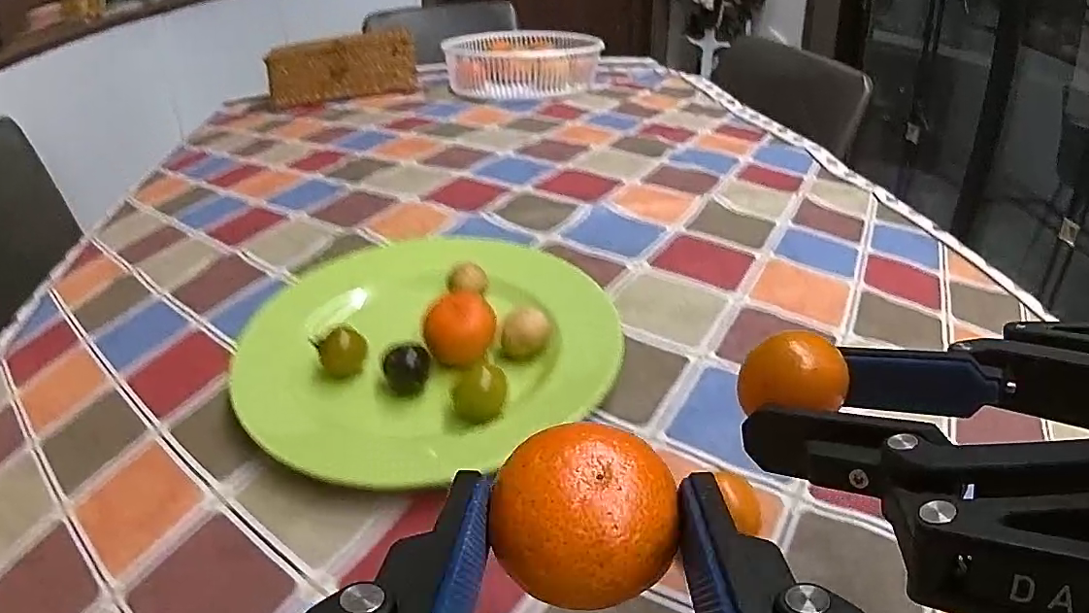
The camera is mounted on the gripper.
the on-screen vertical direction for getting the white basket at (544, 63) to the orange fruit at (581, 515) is down
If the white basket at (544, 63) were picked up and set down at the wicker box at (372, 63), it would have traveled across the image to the left.
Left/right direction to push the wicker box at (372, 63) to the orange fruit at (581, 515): right.
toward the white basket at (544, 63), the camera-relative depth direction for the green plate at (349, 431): farther
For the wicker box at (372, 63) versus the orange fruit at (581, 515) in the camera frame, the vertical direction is up.
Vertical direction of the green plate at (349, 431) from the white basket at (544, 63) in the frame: down
